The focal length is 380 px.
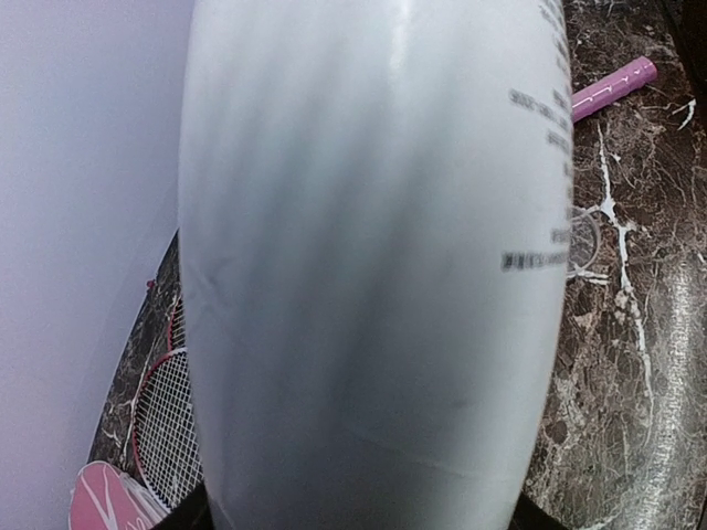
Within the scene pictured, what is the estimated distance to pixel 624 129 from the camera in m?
0.28

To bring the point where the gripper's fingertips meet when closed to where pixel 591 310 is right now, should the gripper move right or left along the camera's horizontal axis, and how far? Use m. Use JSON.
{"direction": "right", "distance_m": 0.183}

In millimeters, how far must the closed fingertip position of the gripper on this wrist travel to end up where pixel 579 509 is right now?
213

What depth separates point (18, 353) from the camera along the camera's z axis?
39.9cm

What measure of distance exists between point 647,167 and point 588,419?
22.5cm

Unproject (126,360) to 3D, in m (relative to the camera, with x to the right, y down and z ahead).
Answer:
(-0.334, 0.144, 0.505)

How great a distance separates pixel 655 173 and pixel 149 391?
618mm

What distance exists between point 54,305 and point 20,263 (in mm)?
83

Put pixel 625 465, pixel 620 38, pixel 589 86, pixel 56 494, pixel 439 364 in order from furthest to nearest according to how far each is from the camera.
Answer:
pixel 56 494
pixel 620 38
pixel 589 86
pixel 625 465
pixel 439 364

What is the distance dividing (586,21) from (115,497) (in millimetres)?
887

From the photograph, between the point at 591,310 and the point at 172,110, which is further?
the point at 172,110

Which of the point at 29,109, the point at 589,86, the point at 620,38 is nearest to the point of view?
the point at 589,86

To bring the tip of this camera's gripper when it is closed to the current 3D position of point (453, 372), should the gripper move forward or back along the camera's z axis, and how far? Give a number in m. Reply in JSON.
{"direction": "back", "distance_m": 0.045}

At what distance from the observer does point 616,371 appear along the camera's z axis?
0.21 meters

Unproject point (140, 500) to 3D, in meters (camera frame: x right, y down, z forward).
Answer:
(-0.242, 0.279, 0.347)

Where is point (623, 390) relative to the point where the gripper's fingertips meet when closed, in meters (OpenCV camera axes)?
(0.193, 0.033, 0.114)

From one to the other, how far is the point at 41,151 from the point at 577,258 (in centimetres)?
65.5

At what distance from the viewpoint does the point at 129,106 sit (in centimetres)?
50.8

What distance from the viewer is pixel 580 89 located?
1.069ft

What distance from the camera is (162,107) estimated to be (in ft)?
1.83

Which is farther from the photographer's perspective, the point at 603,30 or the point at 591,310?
the point at 603,30

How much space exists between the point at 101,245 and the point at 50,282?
0.10m

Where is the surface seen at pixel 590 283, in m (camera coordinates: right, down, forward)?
(0.190, 0.013, 0.251)

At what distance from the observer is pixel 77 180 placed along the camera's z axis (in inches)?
18.15

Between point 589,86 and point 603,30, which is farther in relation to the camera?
point 603,30

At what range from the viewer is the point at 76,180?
45.9 centimetres

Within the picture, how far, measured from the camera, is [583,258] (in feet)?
0.86
